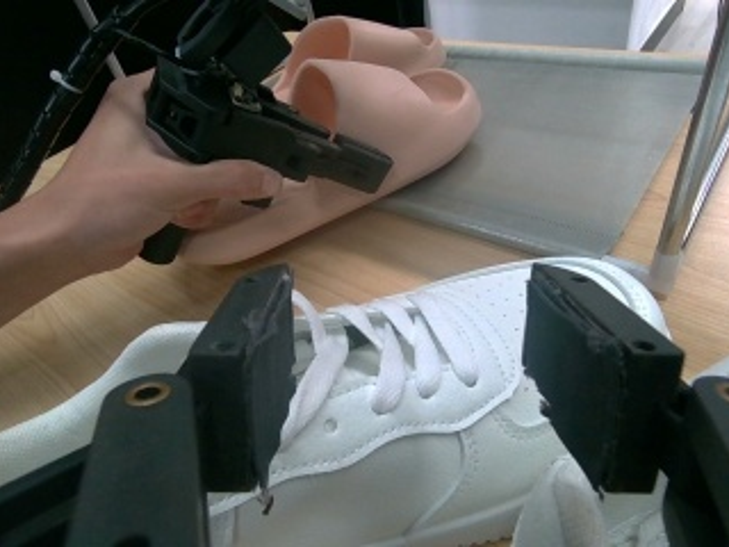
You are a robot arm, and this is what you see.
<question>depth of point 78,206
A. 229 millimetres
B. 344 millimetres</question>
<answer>A</answer>
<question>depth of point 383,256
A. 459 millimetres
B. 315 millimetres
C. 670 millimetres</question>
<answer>B</answer>
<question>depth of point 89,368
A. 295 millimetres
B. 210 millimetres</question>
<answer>A</answer>
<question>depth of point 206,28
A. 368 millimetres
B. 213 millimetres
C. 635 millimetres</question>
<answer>B</answer>
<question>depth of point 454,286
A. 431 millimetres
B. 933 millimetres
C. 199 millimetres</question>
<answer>C</answer>
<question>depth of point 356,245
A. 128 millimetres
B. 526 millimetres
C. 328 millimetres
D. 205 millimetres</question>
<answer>C</answer>
